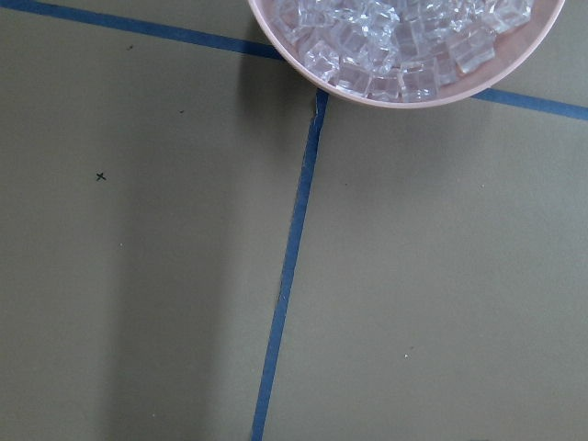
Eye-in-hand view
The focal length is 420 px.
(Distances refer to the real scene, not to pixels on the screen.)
**Question:** I'm wondering how far the point at (x=401, y=272) is from the point at (x=160, y=125). Roughly is fine.
**Answer:** 0.23 metres

**Question:** What's the z-distance of the point at (x=159, y=34) from the camera? Roughly is fine.
**Answer:** 0.34 metres

**Question:** Tell me by how much the point at (x=207, y=156) is farther from the camera than the point at (x=438, y=75). Roughly is fine.
**Answer:** 0.06 metres

**Question:** What's the z-distance of the point at (x=79, y=285) from the camera? Roughly is fine.
**Answer:** 0.36 metres

**Question:** What depth does the camera see the point at (x=401, y=272) at? Roughly is fine.
**Answer:** 0.36 metres

